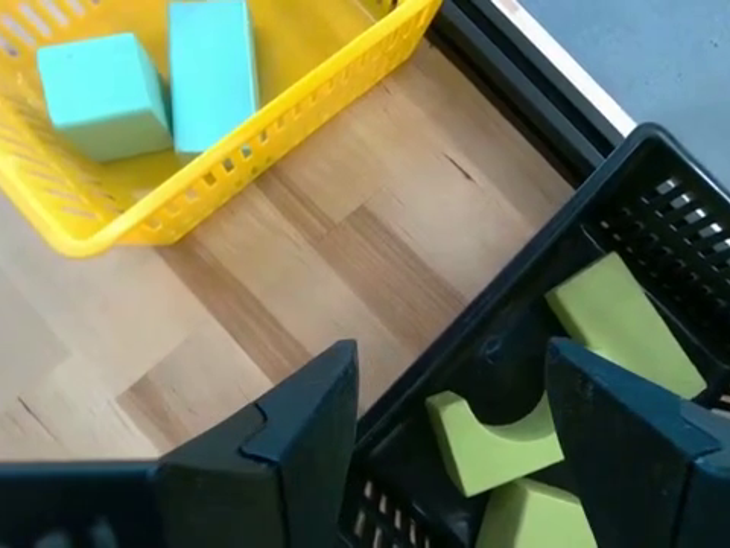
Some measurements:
Operator: How far are the fingers' ends from the black bin located at (645, 200)? Use a full sentence.
Robot: The distance from the fingertips to the black bin located at (645, 200) is 10.8 centimetres.
